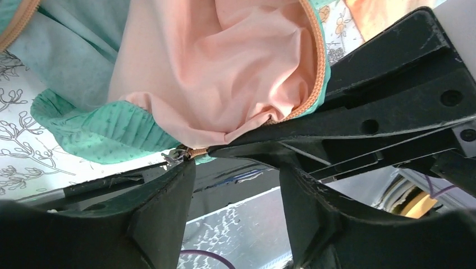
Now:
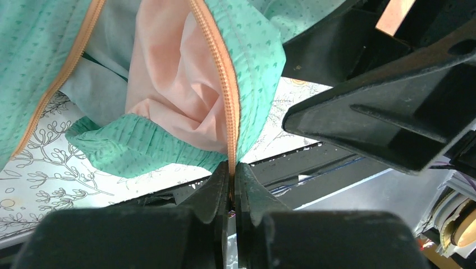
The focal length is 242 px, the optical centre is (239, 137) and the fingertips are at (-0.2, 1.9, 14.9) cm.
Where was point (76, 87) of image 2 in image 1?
[30, 47]
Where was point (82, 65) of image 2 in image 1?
[38, 20]
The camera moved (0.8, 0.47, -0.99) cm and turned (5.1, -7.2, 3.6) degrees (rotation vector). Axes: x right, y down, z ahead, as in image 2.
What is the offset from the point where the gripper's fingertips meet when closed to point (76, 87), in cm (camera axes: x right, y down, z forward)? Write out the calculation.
Match in image 1: (30, 47)
Lens distortion: small
Corrected for the turn = (30, 47) rotated by (-5.1, 7.2, -3.6) degrees = (78, 88)
Shift in x = 78 - 76 = 2 px, too small to triangulate
Depth ≈ 17.7 cm
Right of the camera = (x - centre x) * depth / focal length = (76 - 239) * 17.7 / 242 = -11.9 cm
Down from the camera = (y - centre y) * depth / focal length = (87 - 137) * 17.7 / 242 = -3.7 cm
From the fingertips = (right, down, depth) - fingertips = (-11.9, -3.7, 17.7) - (-0.2, 1.9, 14.9) = (-11.7, -5.6, 2.8) cm
Between the fingers? no
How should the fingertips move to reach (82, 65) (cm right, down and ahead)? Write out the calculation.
Match in image 1: (38, 20)
Lens distortion: small
Corrected for the turn = (38, 20) rotated by (-5.1, 7.2, -3.6) degrees = (85, 65)
Shift in x = 85 - 82 = 3 px, too small to triangulate
Depth ≈ 17.3 cm
Right of the camera = (x - centre x) * depth / focal length = (82 - 239) * 17.3 / 242 = -11.2 cm
Down from the camera = (y - centre y) * depth / focal length = (65 - 137) * 17.3 / 242 = -5.1 cm
From the fingertips = (right, down, depth) - fingertips = (-11.2, -5.1, 17.3) - (-0.2, 1.9, 14.9) = (-11.0, -7.0, 2.4) cm
Between the fingers? no
